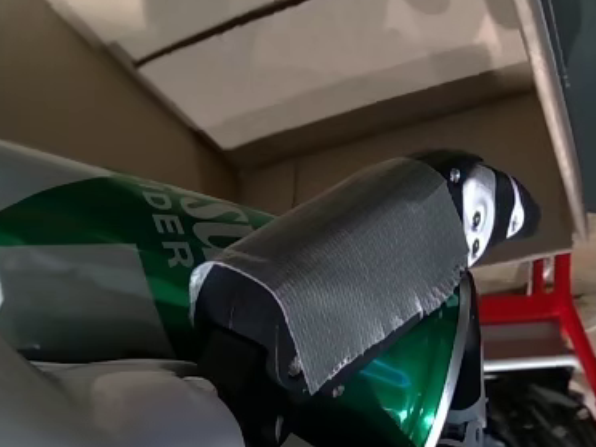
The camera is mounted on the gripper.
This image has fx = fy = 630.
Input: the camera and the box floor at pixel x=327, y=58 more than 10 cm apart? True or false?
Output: true
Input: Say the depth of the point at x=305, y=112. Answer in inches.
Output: 13.1
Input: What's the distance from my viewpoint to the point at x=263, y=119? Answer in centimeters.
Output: 33.9
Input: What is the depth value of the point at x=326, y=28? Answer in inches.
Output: 11.3
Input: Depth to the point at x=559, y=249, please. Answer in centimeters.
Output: 26.6
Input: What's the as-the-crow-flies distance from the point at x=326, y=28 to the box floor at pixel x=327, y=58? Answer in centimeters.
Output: 1.7
